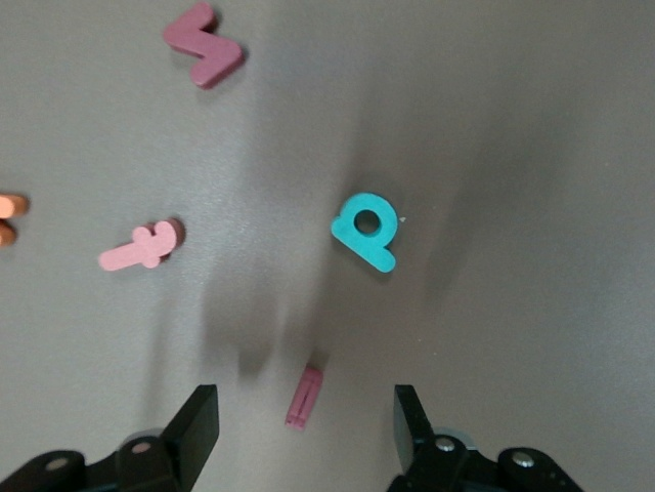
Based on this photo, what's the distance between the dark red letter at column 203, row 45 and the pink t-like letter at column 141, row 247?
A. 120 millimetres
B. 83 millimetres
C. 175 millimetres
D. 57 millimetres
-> B.
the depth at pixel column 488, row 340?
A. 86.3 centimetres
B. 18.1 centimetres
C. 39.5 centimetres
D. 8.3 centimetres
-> B.
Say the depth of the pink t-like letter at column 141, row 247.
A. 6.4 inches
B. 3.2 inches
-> A.
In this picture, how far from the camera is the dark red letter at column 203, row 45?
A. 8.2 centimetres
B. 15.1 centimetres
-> B.
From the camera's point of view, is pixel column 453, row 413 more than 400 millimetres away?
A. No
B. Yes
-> A.
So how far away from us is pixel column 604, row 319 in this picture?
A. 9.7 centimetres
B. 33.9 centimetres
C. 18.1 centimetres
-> C.
